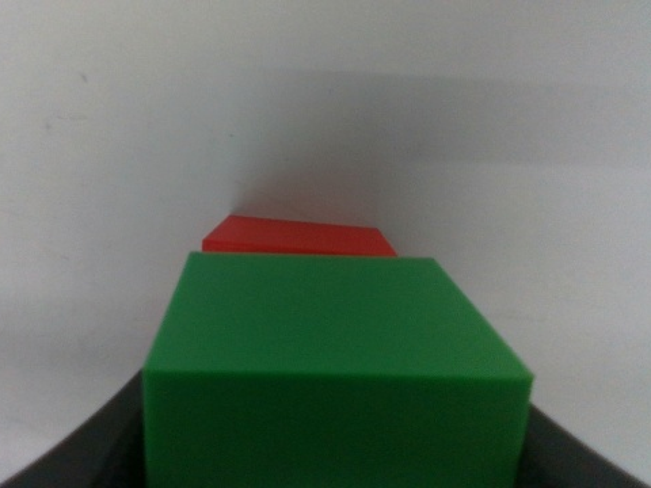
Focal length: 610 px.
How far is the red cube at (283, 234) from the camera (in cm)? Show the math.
True span ≈ 5.6 cm
Edge pixels: (209, 233), (384, 237)
Span in pixels = √((384 − 209)² + (237 − 233)²) = 175 px
Depth = focal length × true span / span in pixels = 610 × 5.6 / 175 = 19.5 cm
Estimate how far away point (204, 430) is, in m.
0.096
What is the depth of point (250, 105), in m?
0.196
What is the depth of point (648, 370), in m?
0.210
